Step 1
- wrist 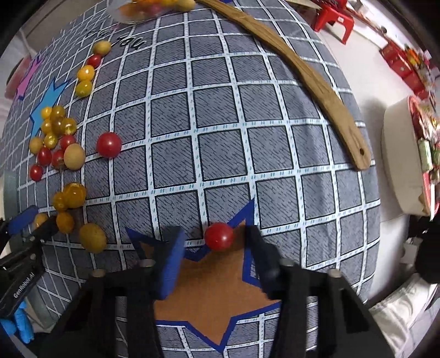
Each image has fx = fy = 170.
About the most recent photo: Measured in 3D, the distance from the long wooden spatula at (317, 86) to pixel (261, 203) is 12.8 centimetres.
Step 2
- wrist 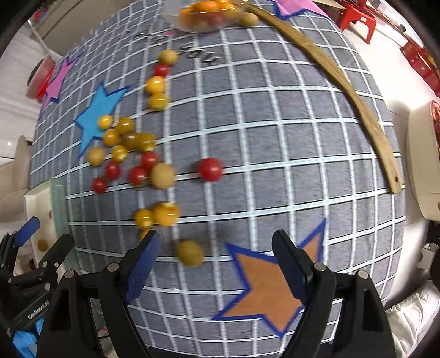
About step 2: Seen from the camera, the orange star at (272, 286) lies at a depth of 14.9 centimetres.
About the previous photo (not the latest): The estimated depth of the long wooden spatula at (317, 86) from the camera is 12.1 centimetres.
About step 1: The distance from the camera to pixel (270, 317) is 11.7 centimetres.
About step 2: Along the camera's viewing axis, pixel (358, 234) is 13.4 centimetres out.
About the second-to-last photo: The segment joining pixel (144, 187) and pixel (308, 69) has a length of 19.2 centimetres.
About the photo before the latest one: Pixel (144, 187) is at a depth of 12.7 centimetres.
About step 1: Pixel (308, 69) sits 12.2 centimetres from the camera.
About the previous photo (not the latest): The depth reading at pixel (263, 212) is 12.4 centimetres.
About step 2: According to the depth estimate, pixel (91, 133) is 19.2 centimetres from the camera.
